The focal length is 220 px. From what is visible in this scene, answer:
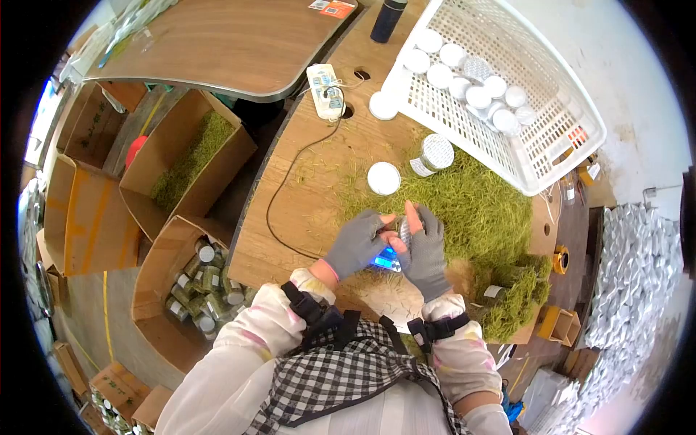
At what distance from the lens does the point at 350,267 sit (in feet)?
1.128

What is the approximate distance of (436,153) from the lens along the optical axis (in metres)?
0.472

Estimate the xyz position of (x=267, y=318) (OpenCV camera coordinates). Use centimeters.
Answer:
(-13.4, 13.8, 28.2)

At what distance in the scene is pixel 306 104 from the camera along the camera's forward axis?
21.09 inches

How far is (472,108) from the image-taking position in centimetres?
60.8

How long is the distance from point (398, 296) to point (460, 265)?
21.3 centimetres

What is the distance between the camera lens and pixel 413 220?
1.292 feet

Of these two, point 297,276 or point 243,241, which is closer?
point 297,276

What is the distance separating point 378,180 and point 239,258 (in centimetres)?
39.6

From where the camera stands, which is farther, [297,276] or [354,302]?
[354,302]

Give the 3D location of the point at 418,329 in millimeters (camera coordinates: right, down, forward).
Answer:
(107, 195, 366)

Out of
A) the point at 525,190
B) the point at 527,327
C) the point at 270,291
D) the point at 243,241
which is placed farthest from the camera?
the point at 527,327

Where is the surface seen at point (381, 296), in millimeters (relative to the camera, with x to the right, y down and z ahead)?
(57, 188, 553)

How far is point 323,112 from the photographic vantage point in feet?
1.680

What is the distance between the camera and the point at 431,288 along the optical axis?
0.368m

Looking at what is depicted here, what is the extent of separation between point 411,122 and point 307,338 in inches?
24.05

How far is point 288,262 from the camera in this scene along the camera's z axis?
0.502 metres

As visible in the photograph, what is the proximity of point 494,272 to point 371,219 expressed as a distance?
0.547 m

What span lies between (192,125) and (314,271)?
1383mm

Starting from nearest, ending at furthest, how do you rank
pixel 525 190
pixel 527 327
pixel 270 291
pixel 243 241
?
pixel 270 291 → pixel 243 241 → pixel 525 190 → pixel 527 327

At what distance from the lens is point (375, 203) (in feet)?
1.810

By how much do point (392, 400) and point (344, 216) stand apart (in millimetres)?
414

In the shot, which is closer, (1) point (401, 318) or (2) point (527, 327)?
(1) point (401, 318)
